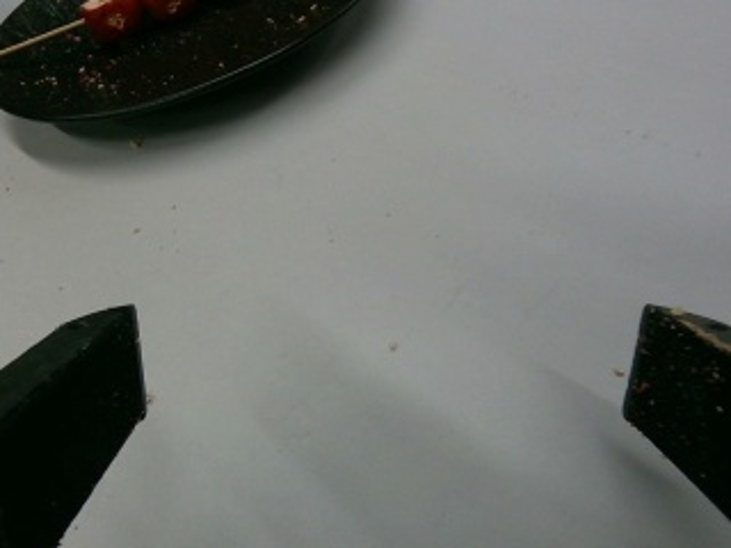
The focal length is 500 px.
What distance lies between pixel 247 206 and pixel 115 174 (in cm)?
6.8

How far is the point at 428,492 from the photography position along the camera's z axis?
4.24 inches

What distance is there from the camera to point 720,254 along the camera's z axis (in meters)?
0.129

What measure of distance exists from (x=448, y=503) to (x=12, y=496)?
0.081 metres

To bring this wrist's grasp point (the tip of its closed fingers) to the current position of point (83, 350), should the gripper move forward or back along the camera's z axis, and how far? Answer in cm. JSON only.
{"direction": "back", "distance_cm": 4.4}

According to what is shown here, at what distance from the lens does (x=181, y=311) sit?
14.8 cm

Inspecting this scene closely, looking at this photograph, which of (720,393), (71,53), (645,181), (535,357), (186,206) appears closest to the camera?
(720,393)

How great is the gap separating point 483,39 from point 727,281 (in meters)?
0.132

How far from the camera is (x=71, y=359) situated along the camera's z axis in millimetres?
66

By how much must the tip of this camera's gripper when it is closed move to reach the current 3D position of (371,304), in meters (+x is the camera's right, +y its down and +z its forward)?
(-0.001, 0.002, 0.025)

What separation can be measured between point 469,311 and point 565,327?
2.3 centimetres

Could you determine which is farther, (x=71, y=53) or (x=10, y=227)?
(x=71, y=53)

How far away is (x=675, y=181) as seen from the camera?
0.145m

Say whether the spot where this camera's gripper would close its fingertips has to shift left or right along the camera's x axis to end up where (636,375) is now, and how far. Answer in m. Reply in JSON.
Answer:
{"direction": "right", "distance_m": 0.042}

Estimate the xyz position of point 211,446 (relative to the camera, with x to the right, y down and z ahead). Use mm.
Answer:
(-39, 43, 122)

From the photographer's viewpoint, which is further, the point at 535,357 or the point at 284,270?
the point at 284,270

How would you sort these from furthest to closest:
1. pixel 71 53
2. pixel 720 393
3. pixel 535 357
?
pixel 71 53 → pixel 535 357 → pixel 720 393

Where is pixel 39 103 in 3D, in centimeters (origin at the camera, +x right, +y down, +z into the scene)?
(-13.7, -7.2, 20.0)

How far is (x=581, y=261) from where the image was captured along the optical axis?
0.135 m

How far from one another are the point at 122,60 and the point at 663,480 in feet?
0.861

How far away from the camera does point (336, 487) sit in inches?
4.38

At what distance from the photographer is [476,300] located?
13.4 centimetres

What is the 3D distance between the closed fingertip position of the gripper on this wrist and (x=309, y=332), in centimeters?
3.1

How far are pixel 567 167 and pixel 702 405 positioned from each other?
9.9cm

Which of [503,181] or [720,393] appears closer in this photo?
[720,393]

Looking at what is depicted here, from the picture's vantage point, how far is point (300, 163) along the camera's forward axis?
17.9cm

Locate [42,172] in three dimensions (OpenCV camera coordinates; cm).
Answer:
(-14.0, -4.4, 20.6)
